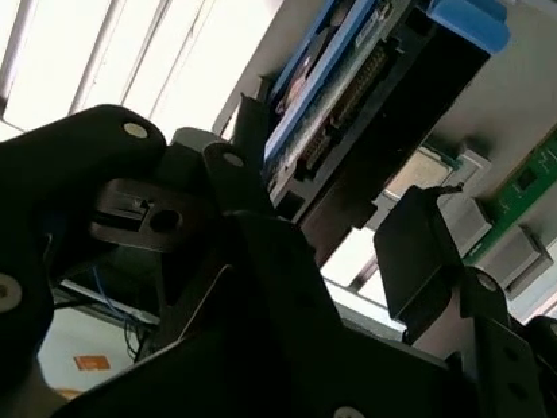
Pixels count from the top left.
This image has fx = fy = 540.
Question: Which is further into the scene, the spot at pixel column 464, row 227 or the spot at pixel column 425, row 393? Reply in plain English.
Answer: The more distant is the spot at pixel column 464, row 227.

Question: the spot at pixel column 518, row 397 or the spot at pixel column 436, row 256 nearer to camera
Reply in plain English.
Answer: The closer one is the spot at pixel column 518, row 397.

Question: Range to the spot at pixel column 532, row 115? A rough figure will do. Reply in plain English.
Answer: 273 mm or so.

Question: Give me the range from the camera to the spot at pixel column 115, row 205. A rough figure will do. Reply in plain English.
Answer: Somewhere near 100 mm.

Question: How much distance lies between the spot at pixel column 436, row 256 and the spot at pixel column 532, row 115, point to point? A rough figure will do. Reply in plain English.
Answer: I get 184 mm.

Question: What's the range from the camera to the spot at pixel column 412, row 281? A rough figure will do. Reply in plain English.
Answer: 131 mm.

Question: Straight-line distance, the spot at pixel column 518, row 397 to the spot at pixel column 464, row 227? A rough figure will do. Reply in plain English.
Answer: Estimated: 226 mm.

